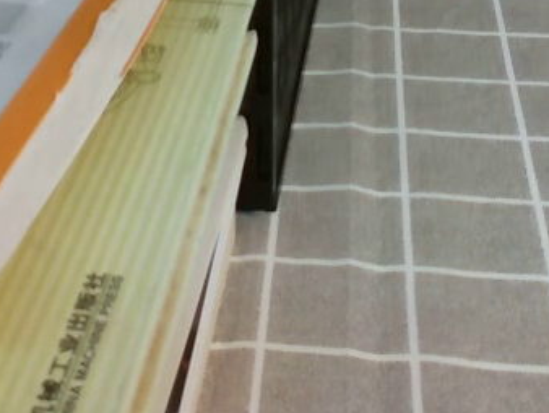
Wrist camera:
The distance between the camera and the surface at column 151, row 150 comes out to 22.7 cm.
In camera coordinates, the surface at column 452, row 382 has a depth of 31.6 cm.
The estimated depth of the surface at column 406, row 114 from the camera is 41.8 cm.
